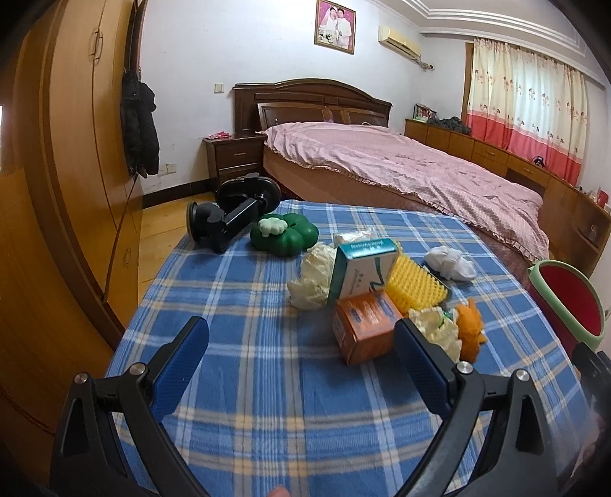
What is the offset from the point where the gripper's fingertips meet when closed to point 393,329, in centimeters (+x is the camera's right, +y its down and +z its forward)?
(7.0, 2.4, 3.5)

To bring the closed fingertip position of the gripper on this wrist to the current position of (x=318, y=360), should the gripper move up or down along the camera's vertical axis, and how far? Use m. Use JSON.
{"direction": "down", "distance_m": 0.059}

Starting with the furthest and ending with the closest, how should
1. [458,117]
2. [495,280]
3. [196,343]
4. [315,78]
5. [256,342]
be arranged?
1. [458,117]
2. [315,78]
3. [495,280]
4. [256,342]
5. [196,343]

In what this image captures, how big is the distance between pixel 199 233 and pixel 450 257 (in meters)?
0.347

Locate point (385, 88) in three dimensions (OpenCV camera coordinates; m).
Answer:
(1.112, -2.219, 2.447)

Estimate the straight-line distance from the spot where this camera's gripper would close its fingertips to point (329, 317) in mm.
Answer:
107

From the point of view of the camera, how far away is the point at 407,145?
1.891 m

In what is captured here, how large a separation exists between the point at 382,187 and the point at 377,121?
7.220 feet

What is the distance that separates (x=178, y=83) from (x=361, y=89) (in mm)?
2056

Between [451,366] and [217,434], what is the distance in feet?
0.525

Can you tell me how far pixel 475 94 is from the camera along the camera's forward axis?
201.1 centimetres

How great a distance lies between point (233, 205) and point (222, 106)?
1.858 metres

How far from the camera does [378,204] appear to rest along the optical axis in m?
0.997

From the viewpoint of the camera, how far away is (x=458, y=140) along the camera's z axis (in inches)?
93.24

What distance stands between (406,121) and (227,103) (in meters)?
2.686

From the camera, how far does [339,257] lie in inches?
7.02

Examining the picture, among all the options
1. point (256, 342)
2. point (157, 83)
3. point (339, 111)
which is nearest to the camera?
point (256, 342)

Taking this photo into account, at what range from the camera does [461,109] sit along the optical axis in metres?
2.382

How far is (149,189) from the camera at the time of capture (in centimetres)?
168.4

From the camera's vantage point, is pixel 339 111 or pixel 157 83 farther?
pixel 339 111

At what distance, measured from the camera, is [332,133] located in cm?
176.5

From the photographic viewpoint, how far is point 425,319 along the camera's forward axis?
0.163 meters

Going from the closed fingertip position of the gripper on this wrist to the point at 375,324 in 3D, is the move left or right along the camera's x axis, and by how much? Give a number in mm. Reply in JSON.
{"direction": "right", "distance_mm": 56}

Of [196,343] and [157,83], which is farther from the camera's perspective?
[157,83]

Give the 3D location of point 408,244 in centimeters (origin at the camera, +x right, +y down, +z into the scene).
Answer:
(17.0, -1.3, 35.1)

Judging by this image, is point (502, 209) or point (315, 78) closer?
point (502, 209)

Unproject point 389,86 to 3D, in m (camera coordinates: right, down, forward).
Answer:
(1.194, -2.282, 2.475)
